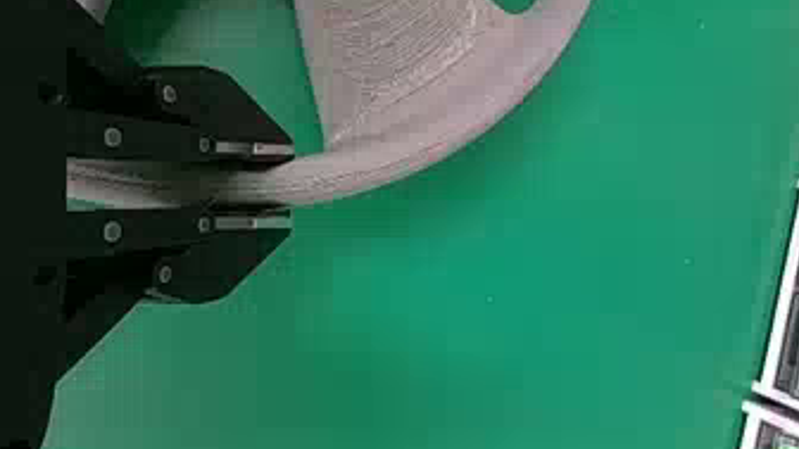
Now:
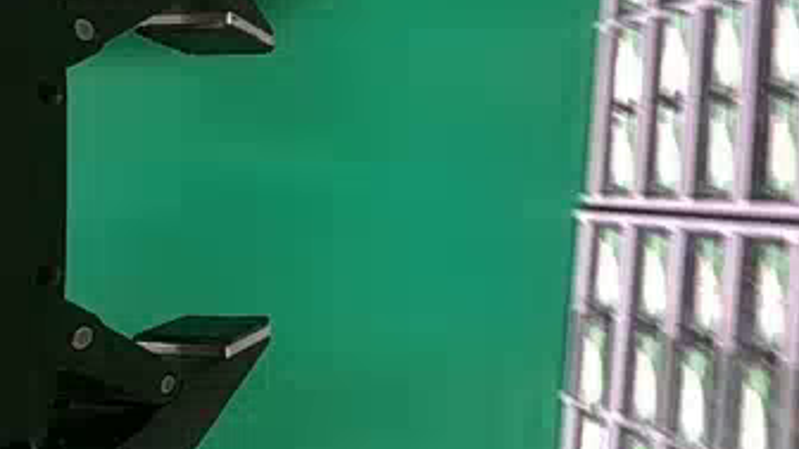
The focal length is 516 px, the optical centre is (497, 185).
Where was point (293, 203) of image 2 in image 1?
[437, 384]
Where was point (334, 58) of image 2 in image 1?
[504, 226]
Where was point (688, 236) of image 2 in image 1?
out of view
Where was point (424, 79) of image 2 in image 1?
[594, 247]
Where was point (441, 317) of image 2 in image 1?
out of view
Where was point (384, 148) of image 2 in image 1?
[539, 325]
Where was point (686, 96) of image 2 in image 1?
out of view
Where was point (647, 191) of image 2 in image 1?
out of view
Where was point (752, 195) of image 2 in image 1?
out of view
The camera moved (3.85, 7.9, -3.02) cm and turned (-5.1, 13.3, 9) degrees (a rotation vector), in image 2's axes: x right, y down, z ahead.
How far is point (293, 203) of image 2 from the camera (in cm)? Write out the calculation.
Same point in image 1: (437, 384)
Lens distortion: small
Without the rotation = (437, 384) rotated by (5.1, -13.3, -9) degrees = (344, 357)
Disparity in y = 357 - 203 = 154 px
Pixels from centre = 357 - 185 = 172 px
Depth = (focal length * move down - pixels from centre * move ahead) / disparity = (516 * 7.9 - 172 * (-3.02)) / 154 = (4076.4 - (-519.44)) / 154 = 4595.84 / 154 = 29.8 cm
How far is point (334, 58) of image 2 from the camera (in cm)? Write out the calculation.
Same point in image 1: (504, 226)
Lens distortion: small
Without the rotation = (504, 226) rotated by (5.1, -13.3, -9) degrees = (386, 188)
Disparity in y = 188 - 58 = 130 px
Pixels from centre = 188 - 185 = 3 px
Depth = (focal length * move down - pixels from centre * move ahead) / disparity = (516 * 7.9 - 3 * (-3.02)) / 130 = (4076.4 - (-9.06)) / 130 = 4085.46 / 130 = 31.4 cm
